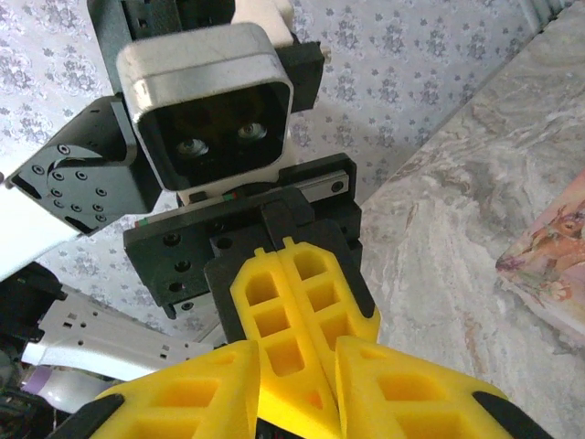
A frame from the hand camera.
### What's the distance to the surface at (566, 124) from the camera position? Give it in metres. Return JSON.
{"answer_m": 0.464}

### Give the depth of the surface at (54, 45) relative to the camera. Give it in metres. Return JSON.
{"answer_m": 0.517}

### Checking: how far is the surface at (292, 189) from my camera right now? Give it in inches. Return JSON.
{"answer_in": 5.8}

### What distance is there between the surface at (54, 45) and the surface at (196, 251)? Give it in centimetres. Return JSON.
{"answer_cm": 55.8}

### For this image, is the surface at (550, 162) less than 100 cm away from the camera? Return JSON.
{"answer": true}

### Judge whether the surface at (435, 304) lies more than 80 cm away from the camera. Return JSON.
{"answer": false}

